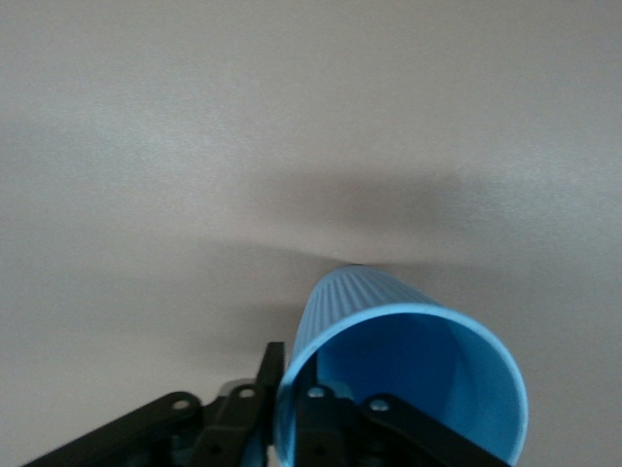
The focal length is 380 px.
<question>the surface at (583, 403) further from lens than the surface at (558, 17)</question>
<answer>Yes</answer>
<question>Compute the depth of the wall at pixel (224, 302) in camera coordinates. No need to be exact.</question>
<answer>0.21 m</answer>
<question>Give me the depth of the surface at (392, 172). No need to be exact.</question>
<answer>0.20 m</answer>
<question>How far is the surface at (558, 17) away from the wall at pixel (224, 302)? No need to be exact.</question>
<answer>0.23 m</answer>
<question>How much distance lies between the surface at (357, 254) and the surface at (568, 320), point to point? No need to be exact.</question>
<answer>0.13 m</answer>
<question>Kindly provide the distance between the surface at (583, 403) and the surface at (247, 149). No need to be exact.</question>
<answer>0.25 m</answer>
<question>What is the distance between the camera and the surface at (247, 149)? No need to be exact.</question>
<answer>0.20 m</answer>
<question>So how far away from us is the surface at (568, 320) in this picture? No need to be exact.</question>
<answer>0.22 m</answer>
